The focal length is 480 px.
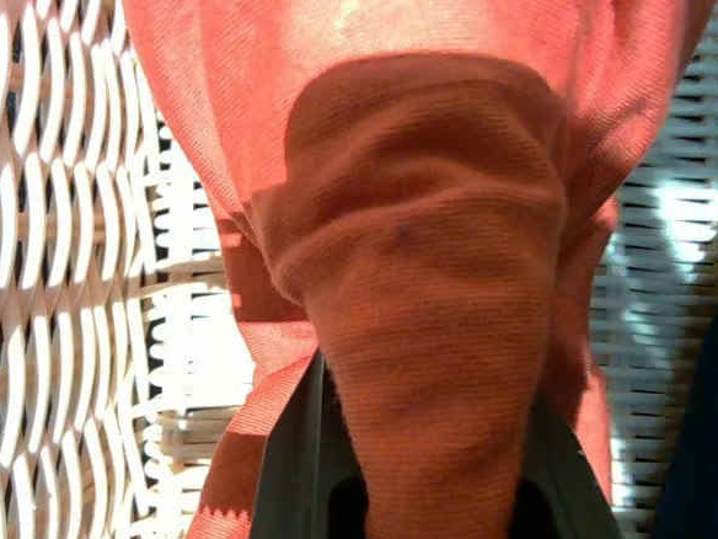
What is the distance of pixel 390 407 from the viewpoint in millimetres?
71

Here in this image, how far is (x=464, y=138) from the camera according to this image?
0.078m

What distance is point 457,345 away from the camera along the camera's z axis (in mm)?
70

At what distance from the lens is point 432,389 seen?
0.229 feet

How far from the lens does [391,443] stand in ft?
0.231
